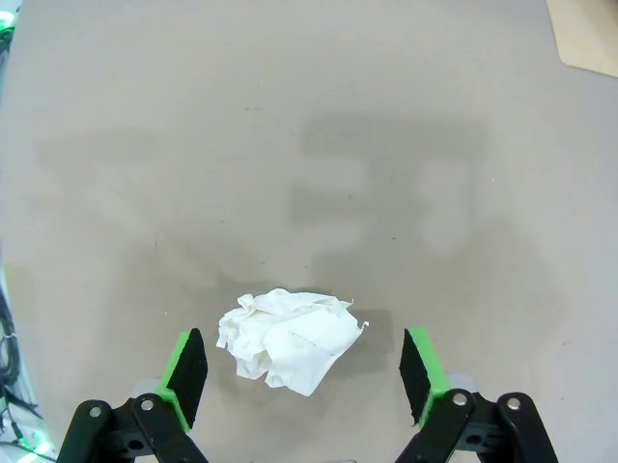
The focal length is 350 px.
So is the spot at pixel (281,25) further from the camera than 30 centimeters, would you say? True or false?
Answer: false
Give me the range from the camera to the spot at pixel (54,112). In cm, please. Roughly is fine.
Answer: 17 centimeters
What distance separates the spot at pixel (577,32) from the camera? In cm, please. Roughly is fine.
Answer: 12 centimeters
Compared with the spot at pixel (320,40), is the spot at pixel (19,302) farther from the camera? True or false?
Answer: true
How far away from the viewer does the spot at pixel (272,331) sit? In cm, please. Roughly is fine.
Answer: 13 centimeters
